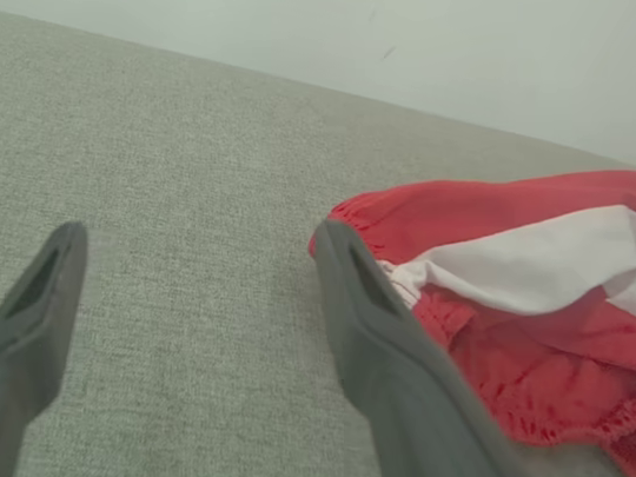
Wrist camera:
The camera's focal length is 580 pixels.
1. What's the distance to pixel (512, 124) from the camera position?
Approx. 74.0 centimetres.
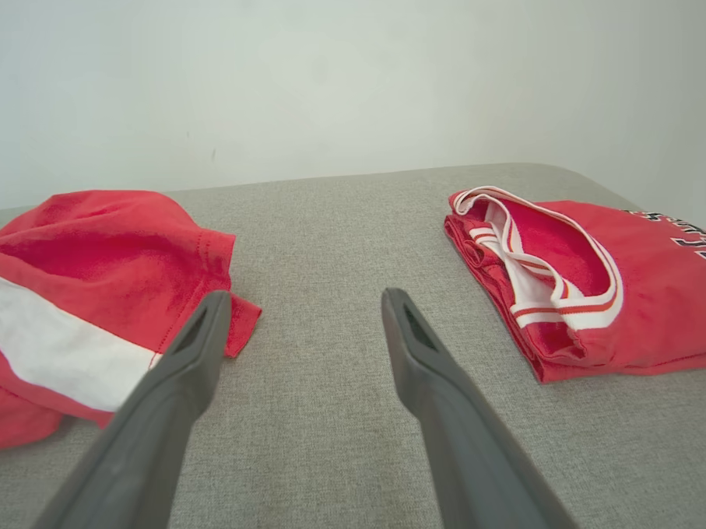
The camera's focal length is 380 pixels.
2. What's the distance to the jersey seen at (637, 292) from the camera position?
Approx. 22.7 centimetres.
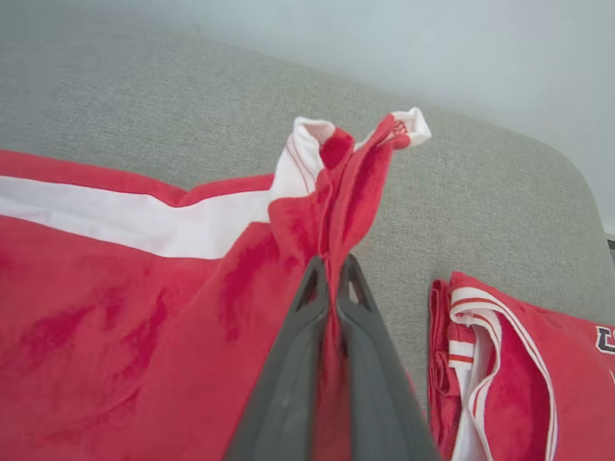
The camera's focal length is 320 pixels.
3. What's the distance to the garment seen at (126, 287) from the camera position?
Approx. 18.6 centimetres.
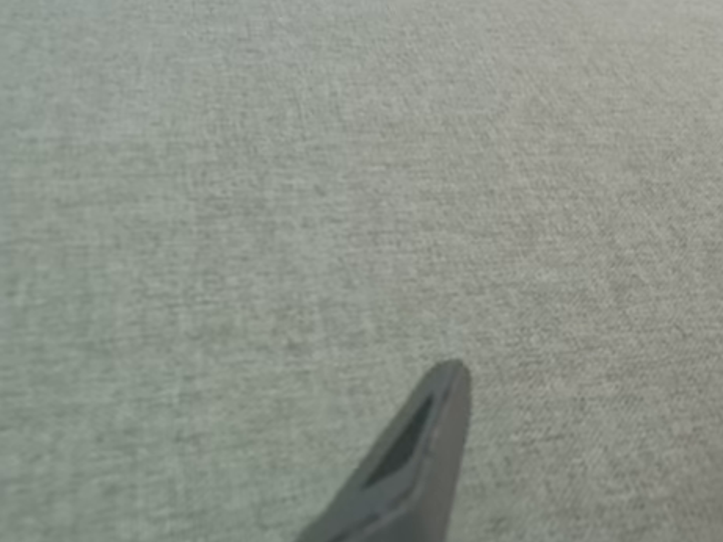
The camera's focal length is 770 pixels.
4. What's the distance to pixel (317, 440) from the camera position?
Approx. 11.5 centimetres.
